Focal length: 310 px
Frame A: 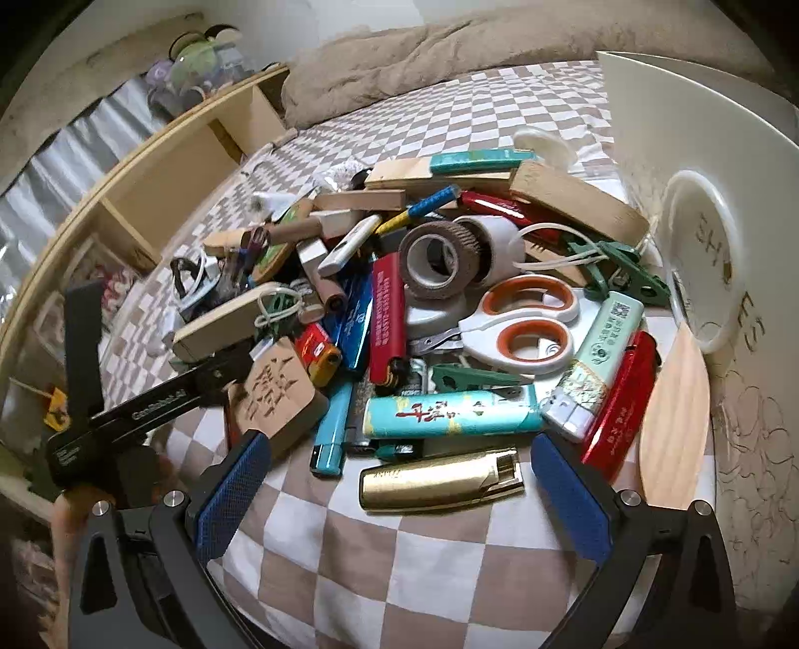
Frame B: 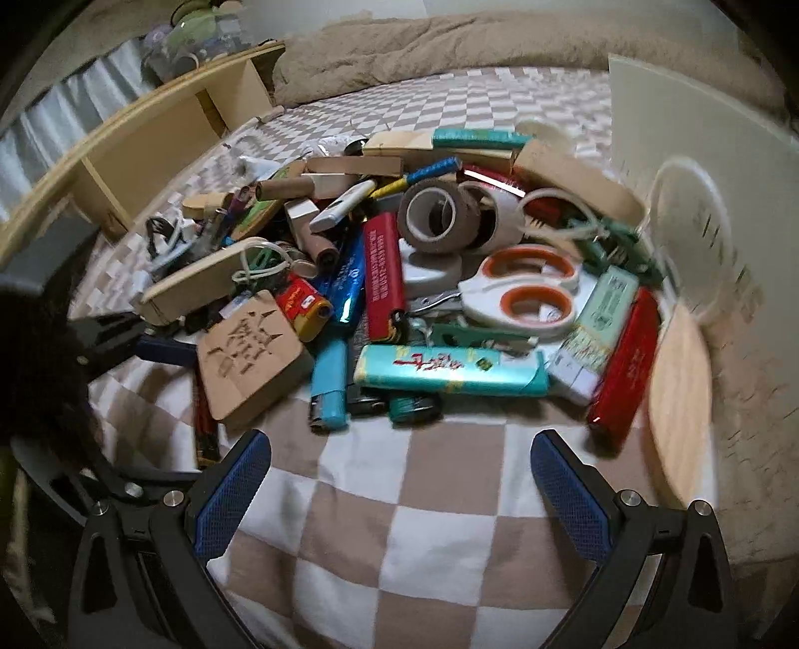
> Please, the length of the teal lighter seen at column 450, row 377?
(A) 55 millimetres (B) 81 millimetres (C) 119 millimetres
B
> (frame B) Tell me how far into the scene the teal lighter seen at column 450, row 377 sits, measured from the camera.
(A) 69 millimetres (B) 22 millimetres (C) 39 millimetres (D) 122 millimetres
D
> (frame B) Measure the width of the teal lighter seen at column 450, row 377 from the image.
20 millimetres
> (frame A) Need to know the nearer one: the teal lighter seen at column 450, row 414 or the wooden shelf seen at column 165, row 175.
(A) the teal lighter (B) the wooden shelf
A
